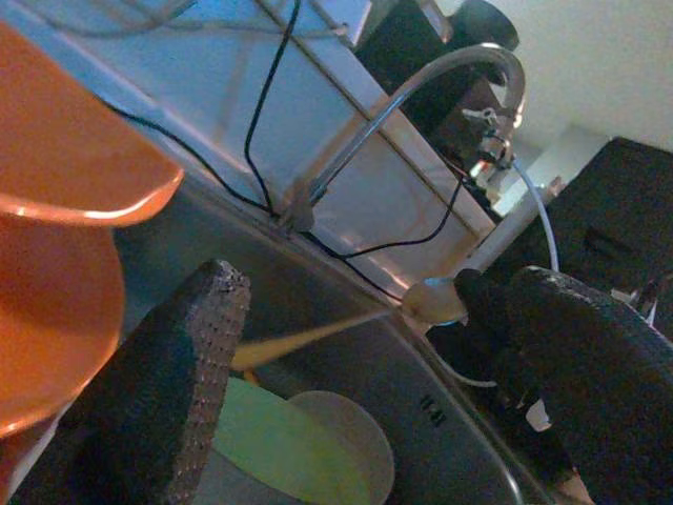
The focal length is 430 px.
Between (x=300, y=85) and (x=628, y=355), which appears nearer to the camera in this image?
(x=628, y=355)

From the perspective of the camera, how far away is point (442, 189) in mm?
665

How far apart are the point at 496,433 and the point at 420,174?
0.38 m

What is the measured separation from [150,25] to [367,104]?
0.26 metres

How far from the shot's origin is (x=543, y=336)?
0.09m

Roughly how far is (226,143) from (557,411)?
0.51 metres

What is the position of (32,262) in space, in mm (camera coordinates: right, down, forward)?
(-136, 4, 185)

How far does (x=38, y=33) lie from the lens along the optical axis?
39.4 cm

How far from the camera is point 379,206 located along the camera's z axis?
0.66 m

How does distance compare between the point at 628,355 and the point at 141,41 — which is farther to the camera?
the point at 141,41

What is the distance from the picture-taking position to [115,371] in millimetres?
64

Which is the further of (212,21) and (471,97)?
(471,97)

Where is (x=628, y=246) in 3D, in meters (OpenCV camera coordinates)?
(0.373, -0.010, 0.538)

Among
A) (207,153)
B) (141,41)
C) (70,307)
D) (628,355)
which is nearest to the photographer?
(628,355)

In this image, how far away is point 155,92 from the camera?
465mm

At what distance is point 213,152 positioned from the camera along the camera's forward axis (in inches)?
20.43

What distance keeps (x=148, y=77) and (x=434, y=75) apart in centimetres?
32.1

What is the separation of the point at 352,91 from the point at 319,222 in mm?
198

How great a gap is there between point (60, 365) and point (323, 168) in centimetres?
47.2

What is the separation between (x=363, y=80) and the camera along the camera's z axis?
20.71 inches

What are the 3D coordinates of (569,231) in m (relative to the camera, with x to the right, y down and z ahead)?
(0.326, -0.032, 0.592)

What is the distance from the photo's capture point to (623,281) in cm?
53.2

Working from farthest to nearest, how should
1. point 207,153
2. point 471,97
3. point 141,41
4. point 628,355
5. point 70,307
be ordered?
1. point 471,97
2. point 207,153
3. point 141,41
4. point 70,307
5. point 628,355
